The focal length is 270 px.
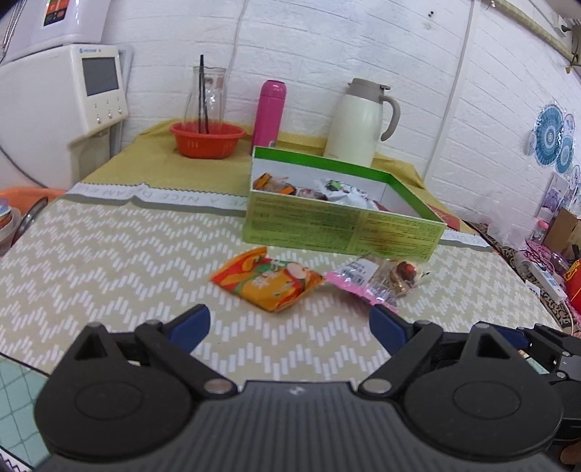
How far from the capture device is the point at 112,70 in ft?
1.509

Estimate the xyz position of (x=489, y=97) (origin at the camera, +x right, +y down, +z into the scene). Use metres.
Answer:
(0.683, -0.517, 0.688)

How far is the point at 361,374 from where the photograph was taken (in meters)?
0.205

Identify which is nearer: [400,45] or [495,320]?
[495,320]

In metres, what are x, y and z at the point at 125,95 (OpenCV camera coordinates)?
(-0.488, -0.410, 0.561)

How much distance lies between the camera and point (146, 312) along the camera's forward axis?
0.204 meters

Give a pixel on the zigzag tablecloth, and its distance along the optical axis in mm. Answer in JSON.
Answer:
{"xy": [109, 261], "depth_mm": 237}

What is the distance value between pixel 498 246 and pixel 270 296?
0.890m

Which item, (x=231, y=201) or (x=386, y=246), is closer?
(x=386, y=246)

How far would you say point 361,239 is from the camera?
345 millimetres

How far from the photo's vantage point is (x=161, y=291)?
22.9cm

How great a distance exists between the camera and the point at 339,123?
63.4 centimetres

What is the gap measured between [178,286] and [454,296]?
0.347 m

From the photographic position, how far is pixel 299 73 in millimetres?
623

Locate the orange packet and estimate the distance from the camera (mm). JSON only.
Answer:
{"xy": [267, 278], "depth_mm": 253}

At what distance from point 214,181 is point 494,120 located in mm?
984

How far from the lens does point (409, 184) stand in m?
0.794

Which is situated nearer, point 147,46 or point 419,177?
point 147,46

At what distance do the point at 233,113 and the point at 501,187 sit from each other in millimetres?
1076
